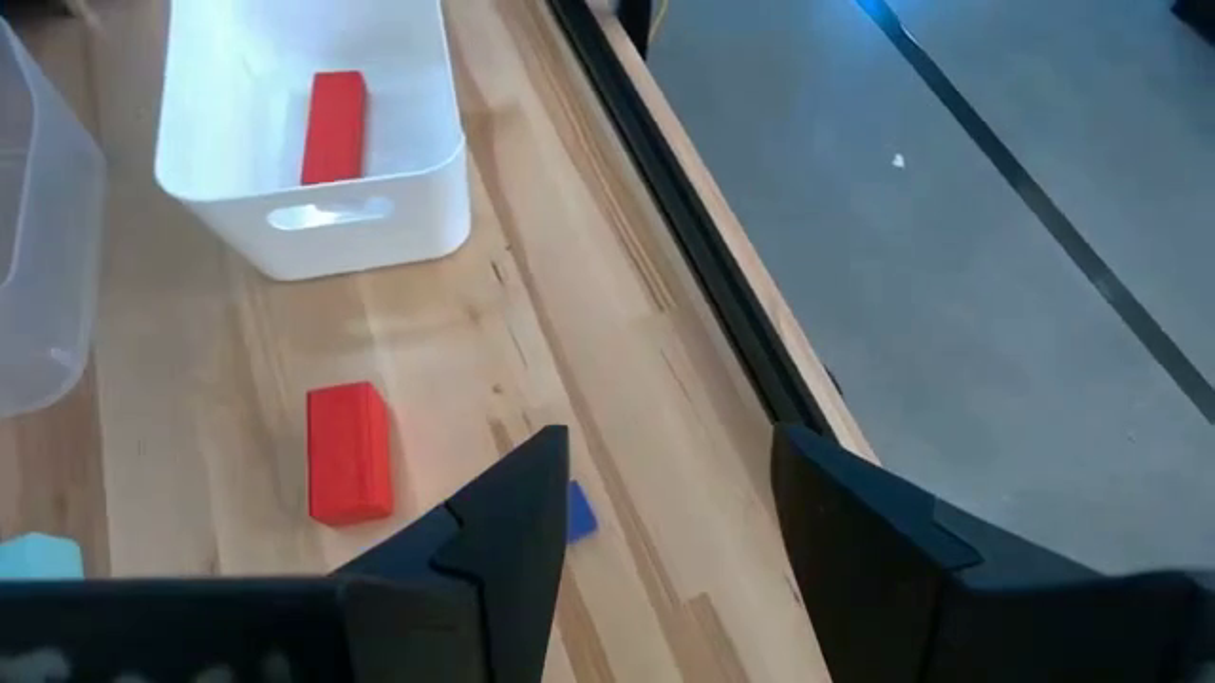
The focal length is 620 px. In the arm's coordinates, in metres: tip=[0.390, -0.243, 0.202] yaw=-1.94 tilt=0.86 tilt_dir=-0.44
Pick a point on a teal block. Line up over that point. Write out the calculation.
Teal block: pixel (40, 556)
Going straight down, the gripper lands at: (607, 593)
Error right in the image: about -0.238 m
Error up in the image: about 0.008 m
Image right, in the arm's axes = (cos(yaw), sin(yaw)) = (cos(-1.94), sin(-1.94)) = (-0.361, -0.933)
Image up, in the arm's axes = (-sin(yaw), cos(yaw)) = (0.933, -0.361)
Move = error right * image right + error up * image up = -0.238 * (-0.361, -0.933) + 0.008 * (0.933, -0.361) = (0.093, 0.219) m
Target = tip + move = (0.390, -0.243) + (0.093, 0.219) = (0.483, -0.024) m
Distance to move = sqrt(0.093^2 + 0.219^2) = 0.238 m
Lined up already (within 0.02 m)? 0.238 >= 0.02, so no
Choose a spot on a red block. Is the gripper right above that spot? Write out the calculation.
Red block: pixel (348, 410)
Going straight down, the gripper lands at: (607, 593)
Error right in the image: about -0.125 m
Error up in the image: about 0.074 m
Image right, in the arm's axes = (cos(yaw), sin(yaw)) = (cos(-1.94), sin(-1.94)) = (-0.361, -0.933)
Image up, in the arm's axes = (-sin(yaw), cos(yaw)) = (0.933, -0.361)
Move = error right * image right + error up * image up = -0.125 * (-0.361, -0.933) + 0.074 * (0.933, -0.361) = (0.114, 0.090) m
Target = tip + move = (0.390, -0.243) + (0.114, 0.090) = (0.504, -0.153) m
Distance to move = sqrt(0.114^2 + 0.090^2) = 0.145 m
Lined up (within 0.02 m)? 0.145 >= 0.02, so no
